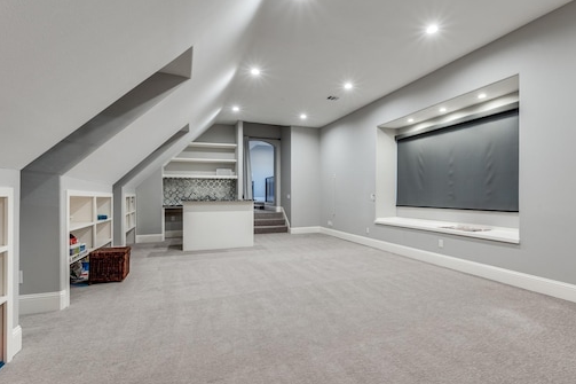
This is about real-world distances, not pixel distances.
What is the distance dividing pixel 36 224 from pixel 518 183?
17.9ft

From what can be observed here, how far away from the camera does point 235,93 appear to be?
5973mm

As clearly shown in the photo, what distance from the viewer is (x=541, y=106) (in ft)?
10.4

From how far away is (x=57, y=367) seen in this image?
200 cm

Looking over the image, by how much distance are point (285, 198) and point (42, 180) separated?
6.36m

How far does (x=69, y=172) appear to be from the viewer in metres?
3.13

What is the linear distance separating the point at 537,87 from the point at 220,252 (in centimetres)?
536

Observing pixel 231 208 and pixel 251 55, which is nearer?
pixel 251 55

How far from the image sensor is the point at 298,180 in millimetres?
8424

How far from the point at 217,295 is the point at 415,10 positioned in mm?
3724

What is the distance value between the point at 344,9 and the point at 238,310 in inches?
127

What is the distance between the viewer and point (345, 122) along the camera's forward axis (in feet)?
24.1

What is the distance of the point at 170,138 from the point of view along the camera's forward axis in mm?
5648

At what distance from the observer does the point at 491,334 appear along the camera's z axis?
87.5 inches

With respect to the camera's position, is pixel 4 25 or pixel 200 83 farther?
pixel 200 83

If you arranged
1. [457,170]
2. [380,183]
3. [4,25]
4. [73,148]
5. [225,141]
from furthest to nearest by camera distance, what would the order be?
[225,141] > [380,183] > [457,170] > [73,148] > [4,25]

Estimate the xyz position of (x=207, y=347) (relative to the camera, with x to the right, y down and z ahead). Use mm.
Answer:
(-565, 1118, 2185)

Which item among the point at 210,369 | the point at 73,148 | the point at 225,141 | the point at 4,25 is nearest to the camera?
the point at 4,25

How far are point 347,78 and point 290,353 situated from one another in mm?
4360

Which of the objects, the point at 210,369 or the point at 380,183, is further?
the point at 380,183

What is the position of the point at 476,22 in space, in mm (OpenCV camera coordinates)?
(2150, -1919, 3271)

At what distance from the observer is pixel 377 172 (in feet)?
20.1

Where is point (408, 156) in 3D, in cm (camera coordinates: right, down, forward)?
(247, -72, 596)
